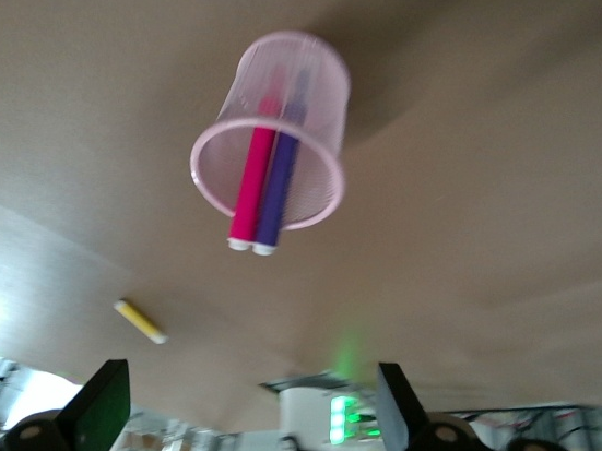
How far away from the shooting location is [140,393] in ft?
3.607

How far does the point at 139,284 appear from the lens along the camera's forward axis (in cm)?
60.0

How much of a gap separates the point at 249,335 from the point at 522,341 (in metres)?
0.387

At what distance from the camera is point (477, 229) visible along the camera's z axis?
39.6 cm

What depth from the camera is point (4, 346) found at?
978 mm

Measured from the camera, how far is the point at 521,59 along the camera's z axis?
0.872 feet

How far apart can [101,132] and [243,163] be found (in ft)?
0.562

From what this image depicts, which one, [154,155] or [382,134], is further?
[154,155]

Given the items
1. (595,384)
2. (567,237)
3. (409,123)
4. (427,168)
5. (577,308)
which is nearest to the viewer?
(409,123)

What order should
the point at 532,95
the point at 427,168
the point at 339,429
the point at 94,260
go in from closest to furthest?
1. the point at 532,95
2. the point at 427,168
3. the point at 94,260
4. the point at 339,429

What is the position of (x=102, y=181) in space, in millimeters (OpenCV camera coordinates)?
(-207, -45, 430)

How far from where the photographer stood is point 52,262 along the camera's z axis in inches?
23.31

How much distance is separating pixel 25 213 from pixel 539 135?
21.51 inches

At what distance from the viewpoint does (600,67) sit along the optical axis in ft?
0.861

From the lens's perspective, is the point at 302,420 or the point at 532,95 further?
the point at 302,420

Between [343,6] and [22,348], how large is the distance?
1.075 m

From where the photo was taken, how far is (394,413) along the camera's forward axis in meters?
0.124

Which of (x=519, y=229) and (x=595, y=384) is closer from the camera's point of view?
(x=519, y=229)

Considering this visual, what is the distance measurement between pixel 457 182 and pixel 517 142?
0.056 m

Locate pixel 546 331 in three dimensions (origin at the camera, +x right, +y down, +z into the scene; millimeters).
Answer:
(295, 127, 518)

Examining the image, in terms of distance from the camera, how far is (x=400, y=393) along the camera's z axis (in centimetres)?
12.6

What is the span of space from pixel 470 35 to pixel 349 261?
268mm

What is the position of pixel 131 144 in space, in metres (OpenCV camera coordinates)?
(-0.156, -0.074, 0.380)
